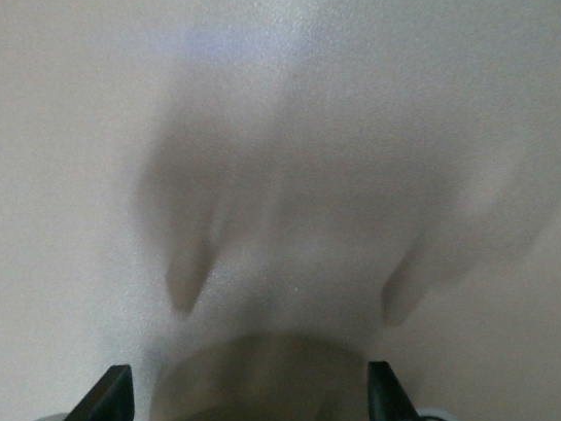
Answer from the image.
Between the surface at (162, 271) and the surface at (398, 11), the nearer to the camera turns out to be the surface at (398, 11).
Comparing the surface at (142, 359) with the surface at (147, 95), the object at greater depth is the surface at (142, 359).
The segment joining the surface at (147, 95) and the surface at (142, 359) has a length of 11.7 cm.
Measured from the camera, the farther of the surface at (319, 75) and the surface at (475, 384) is the surface at (475, 384).
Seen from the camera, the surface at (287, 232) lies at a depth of 15.8 cm.
